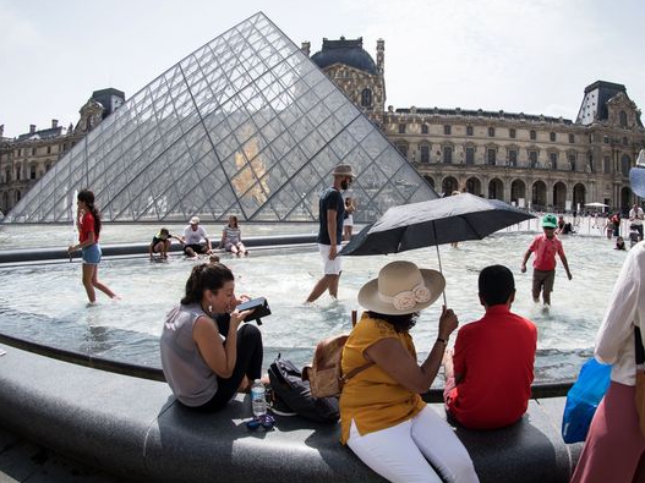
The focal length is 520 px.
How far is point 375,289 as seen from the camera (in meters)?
2.00

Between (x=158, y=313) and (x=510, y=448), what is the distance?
10.9 feet

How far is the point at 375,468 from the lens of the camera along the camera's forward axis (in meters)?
1.71

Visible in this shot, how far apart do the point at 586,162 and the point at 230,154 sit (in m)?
53.9

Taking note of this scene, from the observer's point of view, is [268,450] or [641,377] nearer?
[641,377]

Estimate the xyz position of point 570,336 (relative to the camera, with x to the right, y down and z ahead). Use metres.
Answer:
(1.82, 0.70, 3.78)

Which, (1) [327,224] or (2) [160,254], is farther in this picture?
(2) [160,254]

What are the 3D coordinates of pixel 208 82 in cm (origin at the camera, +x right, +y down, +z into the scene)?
(-407, -569, 1846)

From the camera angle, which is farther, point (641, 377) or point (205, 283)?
point (205, 283)

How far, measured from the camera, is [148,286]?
19.3ft

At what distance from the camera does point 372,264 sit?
308 inches

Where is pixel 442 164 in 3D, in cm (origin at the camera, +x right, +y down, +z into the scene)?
(1261, -811, 5423)

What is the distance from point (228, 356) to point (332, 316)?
234 cm

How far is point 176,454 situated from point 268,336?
6.03 ft

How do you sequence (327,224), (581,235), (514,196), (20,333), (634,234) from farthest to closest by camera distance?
(514,196) > (581,235) > (634,234) > (327,224) > (20,333)

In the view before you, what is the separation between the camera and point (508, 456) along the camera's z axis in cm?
181

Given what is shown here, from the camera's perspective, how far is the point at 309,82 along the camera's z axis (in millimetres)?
17417

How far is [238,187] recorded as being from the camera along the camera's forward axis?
48.5 feet

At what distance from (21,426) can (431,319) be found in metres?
2.99

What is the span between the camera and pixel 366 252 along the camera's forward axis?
2751 mm

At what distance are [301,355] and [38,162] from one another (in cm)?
7367

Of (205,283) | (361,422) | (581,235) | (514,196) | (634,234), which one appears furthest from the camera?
(514,196)

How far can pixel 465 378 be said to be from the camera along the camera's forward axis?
1.98 m
